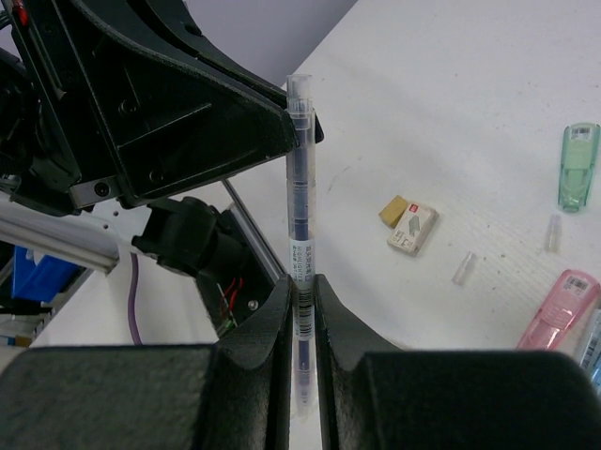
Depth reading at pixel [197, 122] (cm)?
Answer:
~13.5 cm
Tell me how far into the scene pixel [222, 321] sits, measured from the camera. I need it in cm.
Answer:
~50.7 cm
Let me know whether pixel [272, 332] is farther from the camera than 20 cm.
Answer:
no
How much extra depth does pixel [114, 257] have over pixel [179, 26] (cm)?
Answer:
~59.4 cm
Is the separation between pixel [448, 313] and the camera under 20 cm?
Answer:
no
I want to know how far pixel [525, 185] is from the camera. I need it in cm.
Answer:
~35.2 cm
